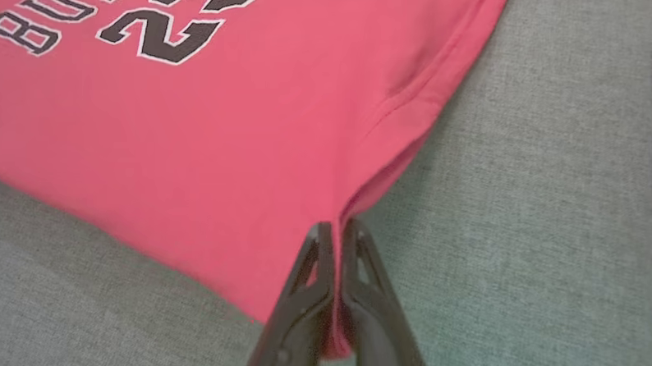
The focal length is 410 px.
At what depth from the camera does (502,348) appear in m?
0.147

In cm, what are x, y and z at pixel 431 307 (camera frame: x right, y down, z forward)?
(4.2, 5.0, 15.8)

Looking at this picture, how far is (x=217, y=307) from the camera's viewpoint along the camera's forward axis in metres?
0.176

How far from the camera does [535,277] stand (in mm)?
156

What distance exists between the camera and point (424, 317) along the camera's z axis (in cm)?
15.7

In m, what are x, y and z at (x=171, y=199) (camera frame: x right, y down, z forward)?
(-0.067, 0.007, 0.178)

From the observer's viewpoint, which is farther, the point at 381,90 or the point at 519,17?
the point at 519,17

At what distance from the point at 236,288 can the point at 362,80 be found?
0.362ft

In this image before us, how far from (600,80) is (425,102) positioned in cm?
8.8

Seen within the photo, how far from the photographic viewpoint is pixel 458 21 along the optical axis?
214 millimetres

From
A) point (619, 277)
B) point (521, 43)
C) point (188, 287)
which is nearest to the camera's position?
point (619, 277)

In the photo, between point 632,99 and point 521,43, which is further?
point 521,43

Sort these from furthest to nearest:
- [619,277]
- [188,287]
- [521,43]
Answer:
[521,43] > [188,287] > [619,277]

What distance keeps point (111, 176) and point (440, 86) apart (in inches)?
6.20

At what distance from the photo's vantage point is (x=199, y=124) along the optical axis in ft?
0.652

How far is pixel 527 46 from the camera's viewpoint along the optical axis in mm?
207

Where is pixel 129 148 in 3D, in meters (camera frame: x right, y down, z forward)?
(-0.093, -0.016, 0.194)

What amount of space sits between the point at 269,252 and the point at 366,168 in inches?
1.97

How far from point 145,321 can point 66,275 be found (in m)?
0.053

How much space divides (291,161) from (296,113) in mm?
27

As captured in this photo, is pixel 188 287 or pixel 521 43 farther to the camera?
pixel 521 43

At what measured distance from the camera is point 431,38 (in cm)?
20.6

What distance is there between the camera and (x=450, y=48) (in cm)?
20.4
